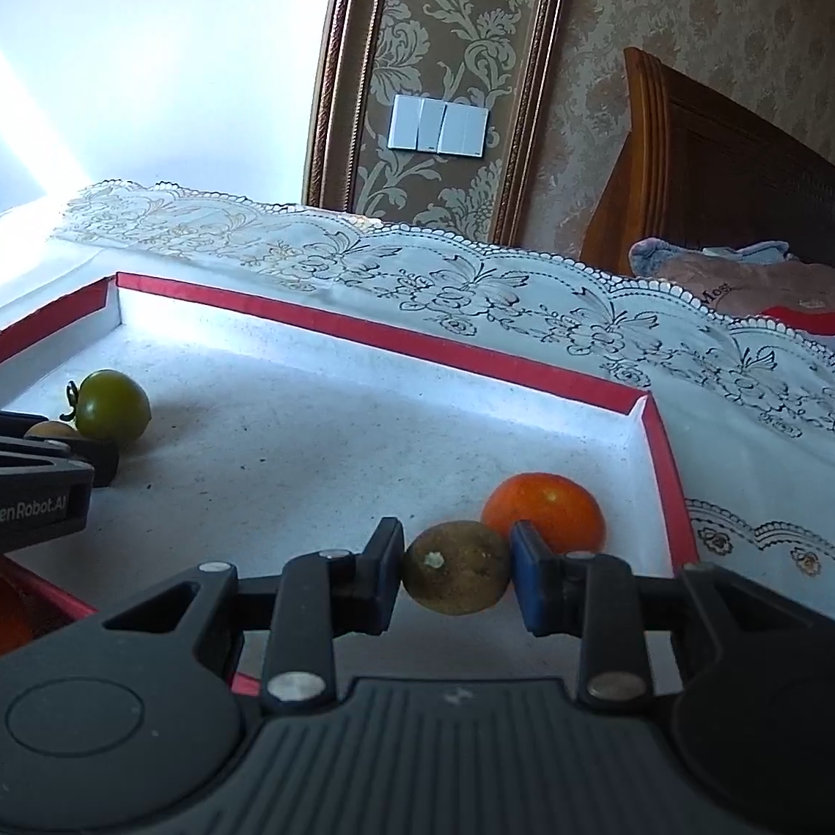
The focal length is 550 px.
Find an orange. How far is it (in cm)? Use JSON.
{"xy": [564, 513], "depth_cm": 17.6}
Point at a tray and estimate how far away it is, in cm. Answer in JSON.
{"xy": [299, 424], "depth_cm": 24.3}
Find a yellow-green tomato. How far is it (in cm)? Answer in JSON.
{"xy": [108, 407], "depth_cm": 18.8}
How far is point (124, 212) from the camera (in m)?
0.49
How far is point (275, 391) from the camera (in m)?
0.26
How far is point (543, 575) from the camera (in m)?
0.10
